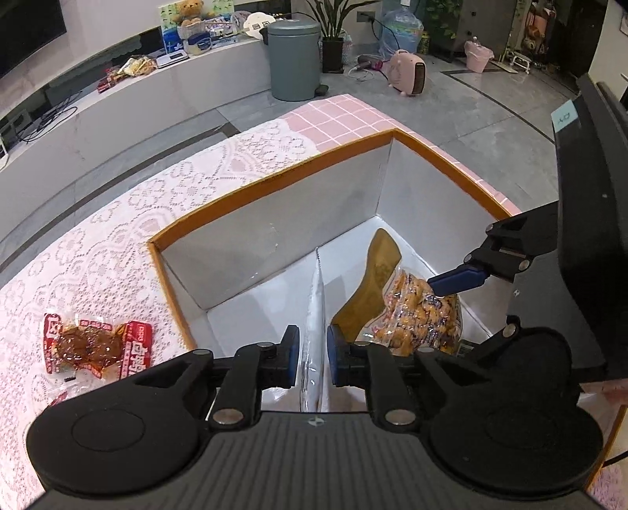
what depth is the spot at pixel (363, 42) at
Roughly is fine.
Depth: 155 cm.
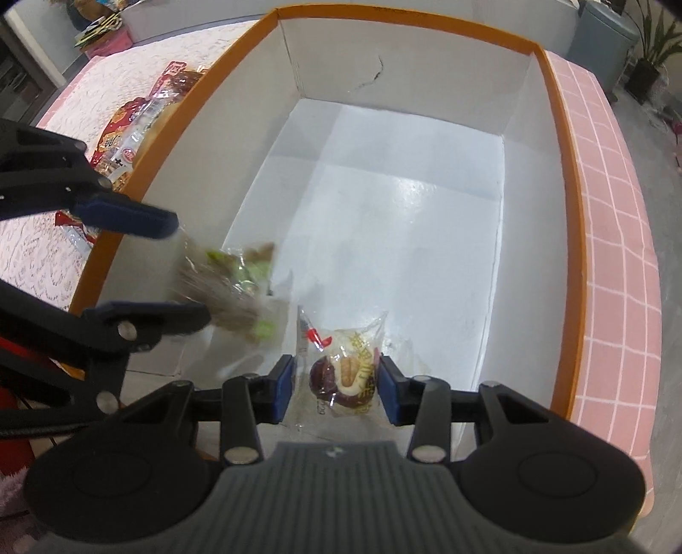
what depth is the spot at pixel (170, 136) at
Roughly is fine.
Depth: 16 cm.
